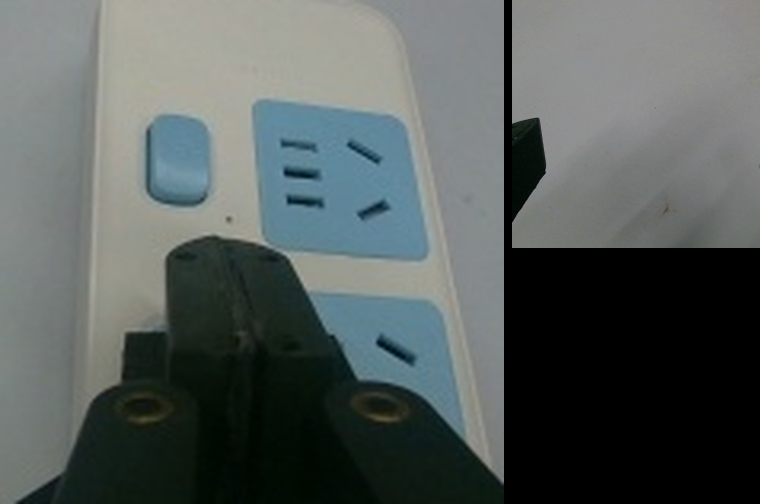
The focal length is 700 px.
Q1. What's the z-distance of the power strip @ (253,196) from the camera?
A1. About 0.133 m.

Q2. If you measured straight from the power strip @ (253,196) to point (432,425) with a ruler, what would you get?
A2. About 0.071 m.

Q3. Compare the depth of the blue switch @ (176,158) and point (476,116). Which is farther?
A3. Point (476,116).

Q4. Q: distance between point (234,298) and the blue switch @ (176,158)?
A4. About 0.049 m.

Q5. Depth estimate for point (20,17), please.
A5. About 0.172 m.

